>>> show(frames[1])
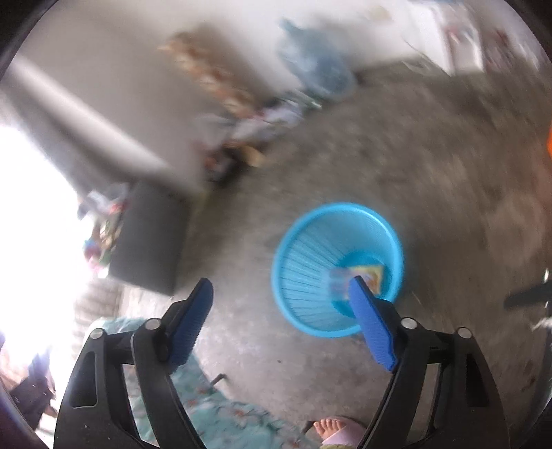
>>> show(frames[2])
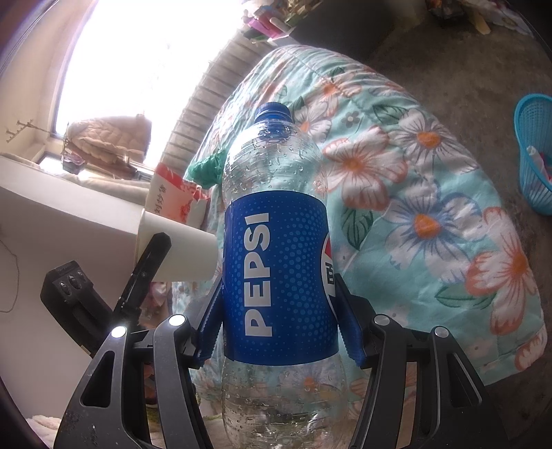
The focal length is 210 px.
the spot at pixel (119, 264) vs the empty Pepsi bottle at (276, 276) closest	The empty Pepsi bottle at (276, 276).
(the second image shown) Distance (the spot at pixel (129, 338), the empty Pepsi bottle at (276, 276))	0.07 metres.
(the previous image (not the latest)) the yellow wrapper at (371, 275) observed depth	0.51 metres.
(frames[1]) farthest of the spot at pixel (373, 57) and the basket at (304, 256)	The spot at pixel (373, 57).
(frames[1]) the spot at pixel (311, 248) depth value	0.50 metres.
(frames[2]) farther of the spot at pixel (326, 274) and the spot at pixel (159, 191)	The spot at pixel (159, 191).
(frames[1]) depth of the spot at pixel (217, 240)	1.01 metres.
